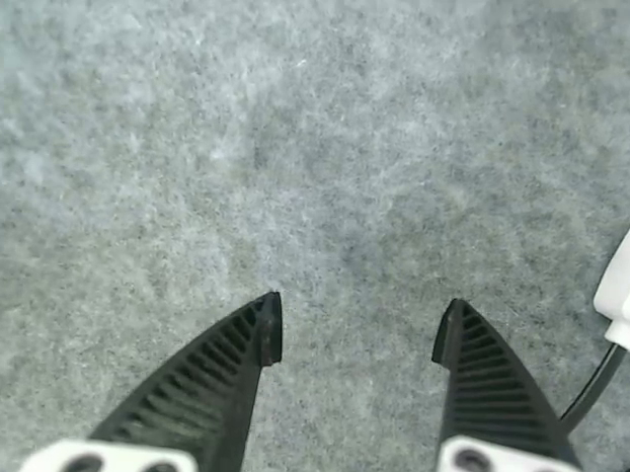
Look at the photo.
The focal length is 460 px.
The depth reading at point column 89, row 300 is 16.1 cm.
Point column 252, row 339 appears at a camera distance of 11.0 cm.
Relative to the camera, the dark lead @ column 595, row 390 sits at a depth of 16.9 cm.
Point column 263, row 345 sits 11.6 cm from the camera.
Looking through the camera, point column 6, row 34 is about 15.5 cm away.
